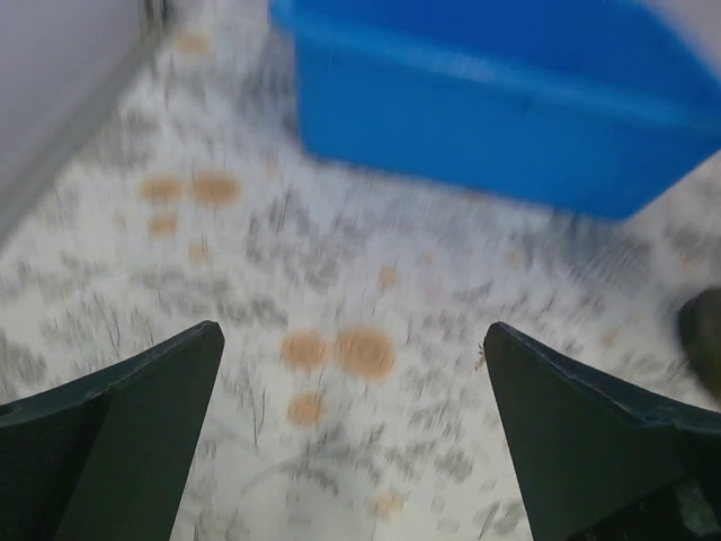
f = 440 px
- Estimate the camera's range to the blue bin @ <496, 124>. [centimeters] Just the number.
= 33.6
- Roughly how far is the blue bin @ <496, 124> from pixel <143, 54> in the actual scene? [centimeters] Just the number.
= 39.1
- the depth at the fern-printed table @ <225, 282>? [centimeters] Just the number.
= 30.1
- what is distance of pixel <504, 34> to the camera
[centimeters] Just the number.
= 53.8
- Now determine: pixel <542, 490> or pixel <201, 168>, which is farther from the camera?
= pixel <201, 168>
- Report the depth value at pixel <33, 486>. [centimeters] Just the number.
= 6.5
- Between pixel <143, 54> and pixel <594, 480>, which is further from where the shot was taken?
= pixel <143, 54>
